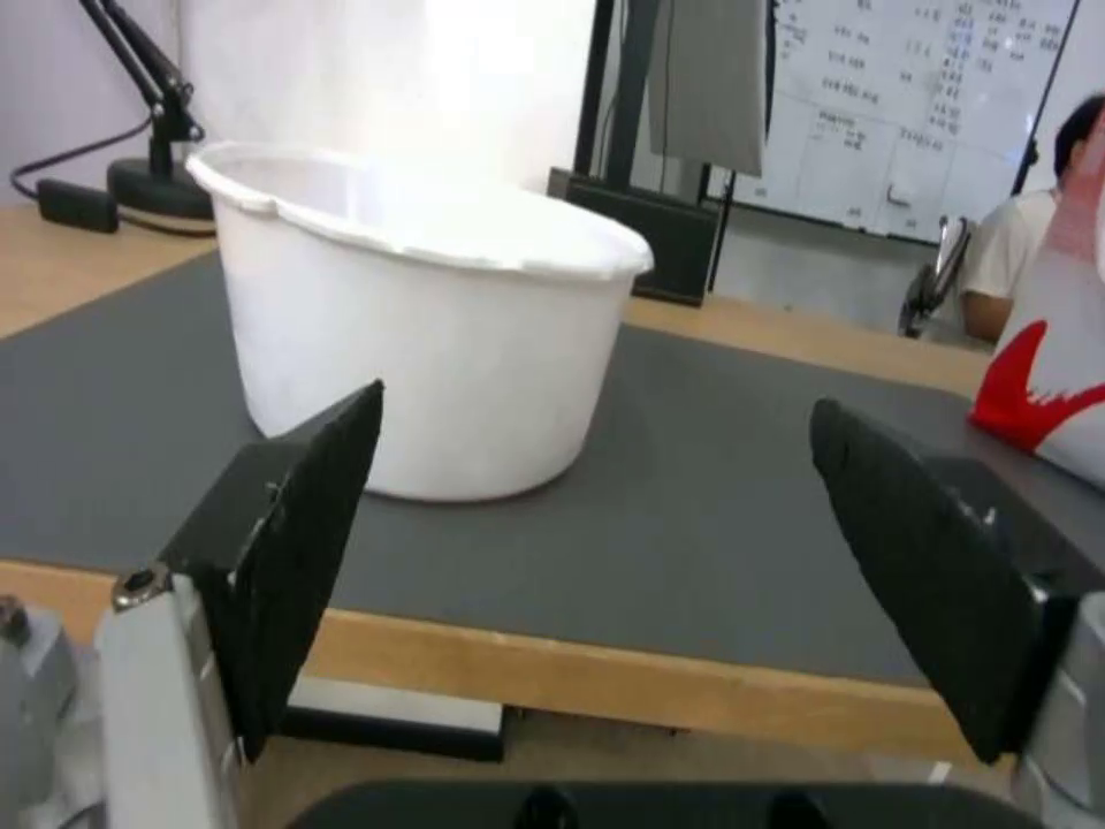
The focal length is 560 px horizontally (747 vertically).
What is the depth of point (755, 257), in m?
3.089
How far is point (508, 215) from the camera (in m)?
0.393
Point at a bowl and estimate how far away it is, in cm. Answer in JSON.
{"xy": [426, 318], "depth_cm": 22.2}
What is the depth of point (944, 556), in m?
0.088
